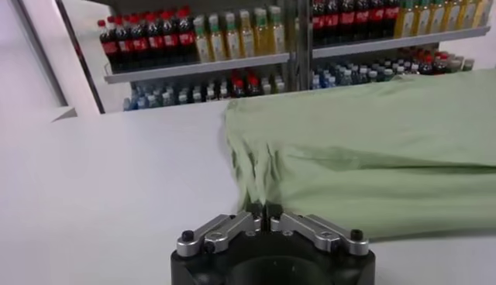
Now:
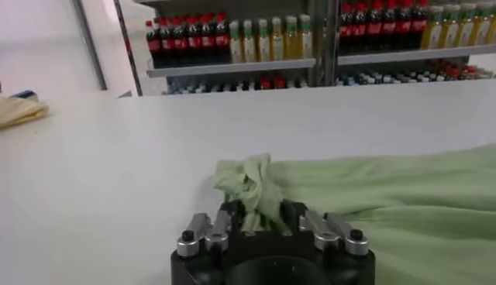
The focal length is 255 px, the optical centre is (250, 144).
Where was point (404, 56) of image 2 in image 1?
[379, 45]
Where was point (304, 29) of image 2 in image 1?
[274, 22]
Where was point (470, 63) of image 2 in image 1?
[440, 49]
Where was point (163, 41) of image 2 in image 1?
[120, 42]
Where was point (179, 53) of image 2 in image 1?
[139, 55]
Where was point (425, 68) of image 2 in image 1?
[399, 56]
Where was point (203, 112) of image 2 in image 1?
[159, 136]
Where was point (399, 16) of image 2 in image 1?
[372, 4]
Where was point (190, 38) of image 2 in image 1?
[150, 38]
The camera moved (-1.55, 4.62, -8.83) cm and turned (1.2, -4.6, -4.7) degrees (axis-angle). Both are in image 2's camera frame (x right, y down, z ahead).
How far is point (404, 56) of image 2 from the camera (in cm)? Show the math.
In image 1: (379, 45)
Lens distortion: small
Without the rotation = (379, 45) rotated by (-1.2, 4.6, 4.7) degrees = (413, 59)
Disparity in x = 413 - 404 = 9 px, too small to triangulate
Estimated depth ~ 126.4 cm
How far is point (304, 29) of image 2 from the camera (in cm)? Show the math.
In image 1: (274, 22)
Lens distortion: small
Without the rotation = (274, 22) rotated by (-1.2, 4.6, 4.7) degrees = (304, 30)
Disparity in y = 30 - 29 = 1 px, too small to triangulate
Estimated depth ~ 126.3 cm
